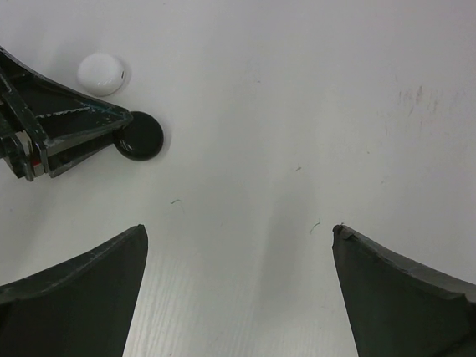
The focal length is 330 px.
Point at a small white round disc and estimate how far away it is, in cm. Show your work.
Pixel: (101, 72)
Edges: (85, 58), (116, 89)
Apparent size = sqrt((116 - 85)**2 + (89 - 58)**2) = 44 px
True size ~ 4.8 cm
Depth = focal length * true size / apparent size = 330 * 4.8 / 44 = 36.0 cm
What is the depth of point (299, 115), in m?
0.338
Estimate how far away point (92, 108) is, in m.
0.281
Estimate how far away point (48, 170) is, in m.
0.270
